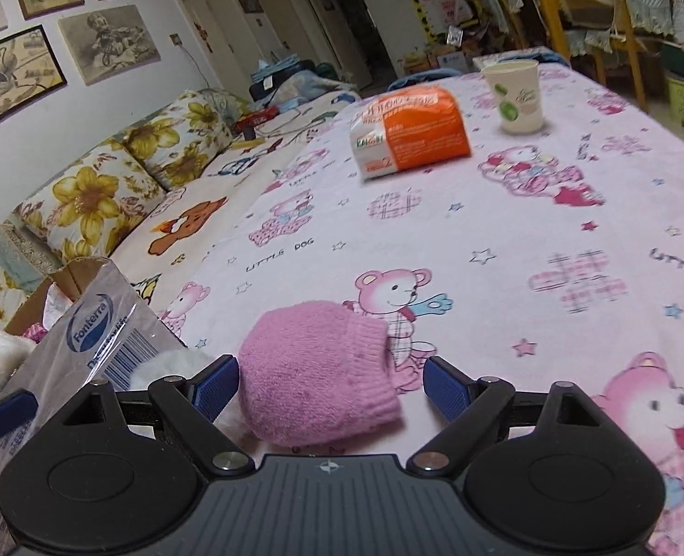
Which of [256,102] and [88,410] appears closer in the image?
[88,410]

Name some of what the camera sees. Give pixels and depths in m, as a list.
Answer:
- pink knitted sock (319,385): 0.138 m
- orange-and-white tissue pack (408,133): 0.324 m
- paper cup (515,96): 0.303 m

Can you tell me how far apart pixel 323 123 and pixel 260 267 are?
1.023m

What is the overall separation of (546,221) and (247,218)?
1.150ft

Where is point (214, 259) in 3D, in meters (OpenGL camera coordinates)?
(-0.145, 0.021, -0.374)

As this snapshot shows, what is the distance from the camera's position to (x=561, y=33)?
120.7 cm

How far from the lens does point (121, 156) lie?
1.021 m

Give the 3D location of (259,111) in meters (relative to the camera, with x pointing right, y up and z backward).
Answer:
(-0.444, 0.910, -1.690)

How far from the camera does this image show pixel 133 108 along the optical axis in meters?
1.333

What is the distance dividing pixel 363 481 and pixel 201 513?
0.027m

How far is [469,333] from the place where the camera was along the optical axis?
171 mm

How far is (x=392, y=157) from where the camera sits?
34.4 centimetres

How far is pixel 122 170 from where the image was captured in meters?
0.993

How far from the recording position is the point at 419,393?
0.513 ft

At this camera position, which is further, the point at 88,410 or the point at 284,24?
the point at 284,24

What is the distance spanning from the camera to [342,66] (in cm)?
368.6

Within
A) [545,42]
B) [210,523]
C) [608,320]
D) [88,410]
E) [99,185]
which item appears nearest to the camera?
[210,523]

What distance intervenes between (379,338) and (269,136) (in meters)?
1.406
